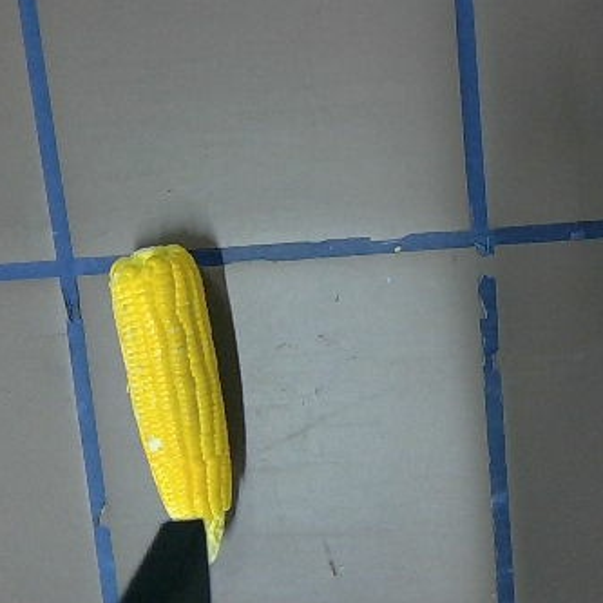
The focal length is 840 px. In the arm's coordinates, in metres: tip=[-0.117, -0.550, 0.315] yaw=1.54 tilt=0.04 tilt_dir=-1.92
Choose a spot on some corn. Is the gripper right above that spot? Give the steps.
Corn: at (156, 285)
Where the gripper would land: (439, 277)
Gap right in the picture: about -0.151 m
Gap up in the picture: about 0.004 m
Picture right, in the arm's axes = (cos(yaw), sin(yaw)) = (cos(1.54), sin(1.54)) = (0.031, 1.000)
Picture up, in the arm's axes = (-sin(yaw), cos(yaw)) = (-1.000, 0.031)
Move = gap right * picture right + gap up * picture up = -0.151 * (0.031, 1.000) + 0.004 * (-1.000, 0.031) = (-0.009, -0.151) m
Goal = tip + move = (-0.117, -0.550) + (-0.009, -0.151) = (-0.126, -0.701) m
Length of the move = sqrt((-0.009)^2 + (-0.151)^2) = 0.151 m
Lined up (within 0.02 m)? 0.151 >= 0.02, so no
